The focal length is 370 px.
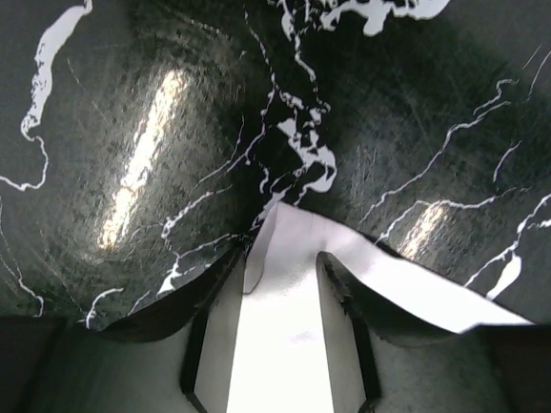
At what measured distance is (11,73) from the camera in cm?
12.4

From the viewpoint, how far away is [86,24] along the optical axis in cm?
11.9

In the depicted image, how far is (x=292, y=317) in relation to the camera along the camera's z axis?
0.534 ft

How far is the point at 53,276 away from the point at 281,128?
10.9cm

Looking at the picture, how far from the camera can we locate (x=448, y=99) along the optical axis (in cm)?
13.3

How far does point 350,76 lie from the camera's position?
0.422 feet

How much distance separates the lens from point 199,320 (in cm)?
8.4

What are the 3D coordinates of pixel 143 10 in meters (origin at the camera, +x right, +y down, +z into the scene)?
(-0.042, -0.062, 0.119)

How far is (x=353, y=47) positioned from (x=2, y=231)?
5.77 inches

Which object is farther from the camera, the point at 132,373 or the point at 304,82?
the point at 304,82

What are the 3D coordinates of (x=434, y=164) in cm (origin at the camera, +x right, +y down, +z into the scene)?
(6.1, -1.6, 14.2)

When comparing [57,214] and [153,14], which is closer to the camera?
[153,14]

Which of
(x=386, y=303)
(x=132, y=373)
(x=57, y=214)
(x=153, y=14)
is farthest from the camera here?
(x=57, y=214)

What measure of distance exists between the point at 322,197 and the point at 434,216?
0.047 metres

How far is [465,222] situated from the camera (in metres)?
0.151

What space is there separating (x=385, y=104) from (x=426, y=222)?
5.2cm

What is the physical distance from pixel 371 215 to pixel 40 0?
13.3 cm

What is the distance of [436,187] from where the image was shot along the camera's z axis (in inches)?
5.71

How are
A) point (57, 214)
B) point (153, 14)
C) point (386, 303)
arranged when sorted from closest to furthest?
point (386, 303), point (153, 14), point (57, 214)

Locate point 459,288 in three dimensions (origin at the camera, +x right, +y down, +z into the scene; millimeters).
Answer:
(82, 36, 162)

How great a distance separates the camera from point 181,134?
133mm

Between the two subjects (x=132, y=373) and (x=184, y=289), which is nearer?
(x=132, y=373)
